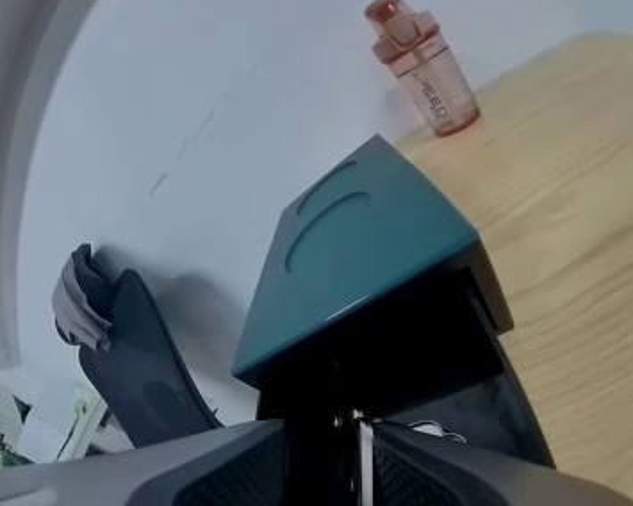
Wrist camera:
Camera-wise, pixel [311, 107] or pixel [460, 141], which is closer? Pixel [460, 141]
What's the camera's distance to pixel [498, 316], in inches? 4.5 inches
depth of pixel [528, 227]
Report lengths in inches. 6.1 inches
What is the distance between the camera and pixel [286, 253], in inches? 8.9 inches
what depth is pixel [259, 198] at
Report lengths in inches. 21.7 inches
